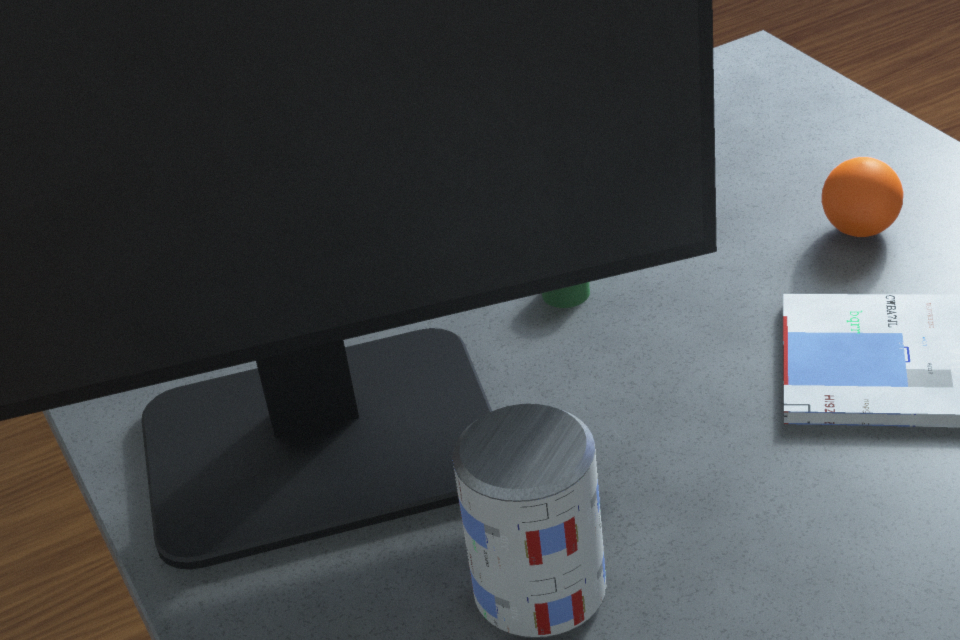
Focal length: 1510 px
Pick the farther one: the spot at pixel x=686, y=116 or the can seen at x=531, y=519.
A) the spot at pixel x=686, y=116
B) the can seen at x=531, y=519
A
Of the ball seen at x=862, y=197 and the monitor seen at x=323, y=225, which sits deeper in the scene?
A) the ball
B) the monitor
A
ok so the spot at pixel x=13, y=111 and the spot at pixel x=502, y=242, which one is further away from the camera in this shot
A) the spot at pixel x=13, y=111
B) the spot at pixel x=502, y=242
B
